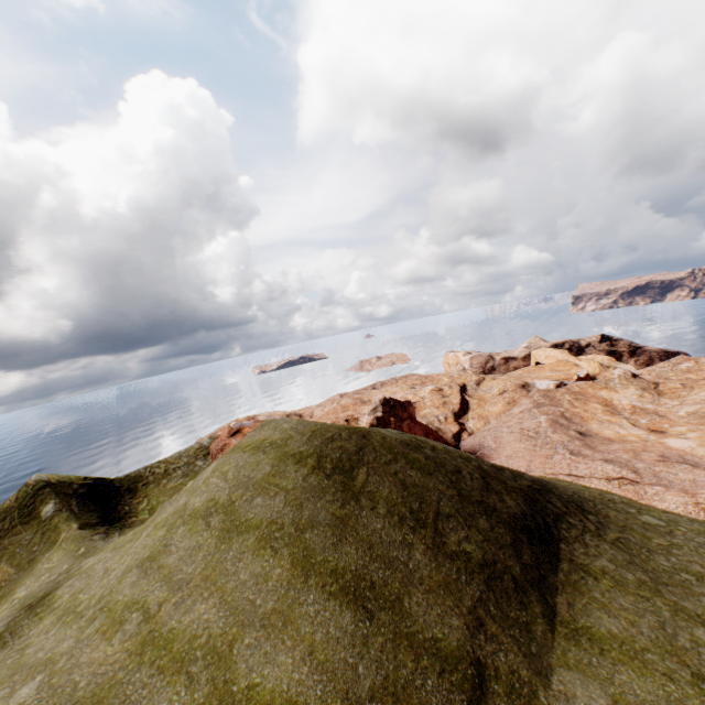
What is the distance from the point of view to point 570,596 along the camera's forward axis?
10.6m

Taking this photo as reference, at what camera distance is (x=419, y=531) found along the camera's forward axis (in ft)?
37.0

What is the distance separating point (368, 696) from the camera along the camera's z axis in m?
7.27

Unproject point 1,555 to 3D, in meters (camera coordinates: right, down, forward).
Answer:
(-20.73, 12.01, 20.83)

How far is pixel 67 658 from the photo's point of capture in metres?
9.42

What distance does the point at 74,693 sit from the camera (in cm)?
816

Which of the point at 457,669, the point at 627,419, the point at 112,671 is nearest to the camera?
the point at 457,669

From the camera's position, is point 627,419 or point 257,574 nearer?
point 257,574

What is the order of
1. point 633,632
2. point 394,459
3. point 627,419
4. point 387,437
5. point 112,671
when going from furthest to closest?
point 627,419 > point 387,437 > point 394,459 > point 633,632 > point 112,671

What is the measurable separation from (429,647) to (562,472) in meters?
25.1

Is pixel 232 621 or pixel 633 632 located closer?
pixel 232 621

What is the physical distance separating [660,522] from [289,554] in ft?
66.1

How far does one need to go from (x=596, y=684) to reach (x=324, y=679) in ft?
20.6

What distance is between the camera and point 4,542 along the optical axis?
70.3 feet

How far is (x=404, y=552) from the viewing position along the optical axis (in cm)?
1052

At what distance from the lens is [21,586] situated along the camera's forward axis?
18.4 metres

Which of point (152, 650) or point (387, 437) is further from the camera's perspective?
point (387, 437)

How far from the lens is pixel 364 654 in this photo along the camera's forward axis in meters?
7.96

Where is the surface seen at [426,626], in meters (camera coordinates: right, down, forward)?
(1.85, 6.80, 8.76)

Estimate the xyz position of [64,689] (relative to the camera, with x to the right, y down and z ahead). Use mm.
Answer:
(-6799, 7943, 8320)

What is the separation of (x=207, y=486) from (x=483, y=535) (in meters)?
10.2

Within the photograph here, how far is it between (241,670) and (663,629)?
37.0 ft

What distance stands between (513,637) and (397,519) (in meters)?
4.10
